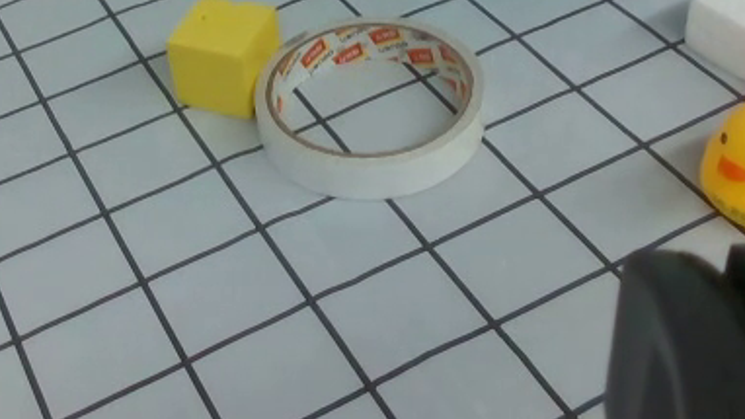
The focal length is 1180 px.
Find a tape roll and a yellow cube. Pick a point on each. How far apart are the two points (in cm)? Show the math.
Tape roll: at (400, 172), depth: about 44.5 cm
Yellow cube: at (223, 41), depth: about 48.0 cm
Gap in the image plane: about 8.3 cm
Depth gap = 48.0 - 44.5 = 3.5 cm
Distance = sqrt(gap in the image plane^2 + depth gap^2) = sqrt(8.3^2 + 3.5^2) = 9.0 cm
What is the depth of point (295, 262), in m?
0.43
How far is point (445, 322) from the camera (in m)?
0.40
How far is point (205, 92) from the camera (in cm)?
49.3
